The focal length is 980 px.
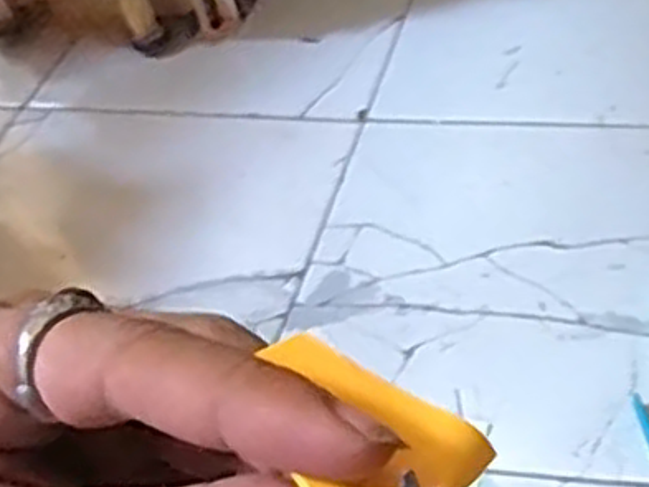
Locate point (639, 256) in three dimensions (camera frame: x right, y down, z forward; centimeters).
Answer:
(26.9, 1.2, 81.2)

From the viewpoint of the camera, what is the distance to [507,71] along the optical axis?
3.302 feet

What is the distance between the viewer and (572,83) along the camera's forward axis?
969mm

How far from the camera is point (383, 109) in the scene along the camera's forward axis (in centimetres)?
102.9

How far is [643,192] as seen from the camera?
2.797ft

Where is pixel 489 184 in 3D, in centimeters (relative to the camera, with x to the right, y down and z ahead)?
(15.5, -5.6, 91.1)

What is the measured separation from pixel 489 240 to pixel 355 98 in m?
0.262

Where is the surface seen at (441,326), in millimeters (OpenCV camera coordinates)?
(98, 69, 819)

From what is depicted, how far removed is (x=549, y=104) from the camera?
961mm

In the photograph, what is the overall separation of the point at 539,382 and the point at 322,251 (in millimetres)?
255

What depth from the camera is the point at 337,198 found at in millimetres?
960

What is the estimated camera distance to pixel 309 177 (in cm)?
99.1

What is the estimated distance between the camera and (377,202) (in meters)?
0.943

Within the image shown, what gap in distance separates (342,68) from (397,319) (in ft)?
1.204

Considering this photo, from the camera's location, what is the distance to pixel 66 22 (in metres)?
1.227
